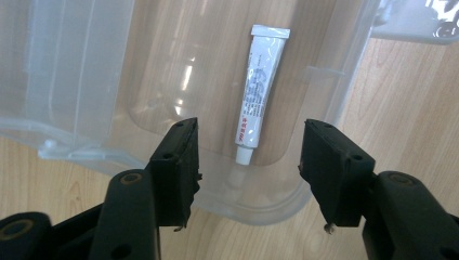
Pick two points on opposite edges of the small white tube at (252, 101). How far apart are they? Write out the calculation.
Physical size ≈ 13.2 cm
Endpoints: (237, 163), (271, 27)
Size in pixels = √((271 - 237)² + (163 - 27)²) = 140 px
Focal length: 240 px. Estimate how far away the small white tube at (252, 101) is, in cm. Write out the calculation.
Distance from the camera = focal length × physical size / size in pixels = 240 × 13.2 / 140 = 22.6 cm
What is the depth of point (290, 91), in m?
0.22
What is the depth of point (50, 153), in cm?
12.1
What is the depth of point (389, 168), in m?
0.22
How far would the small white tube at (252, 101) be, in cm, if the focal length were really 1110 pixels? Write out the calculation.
Distance from the camera = focal length × physical size / size in pixels = 1110 × 13.2 / 140 = 104.7 cm
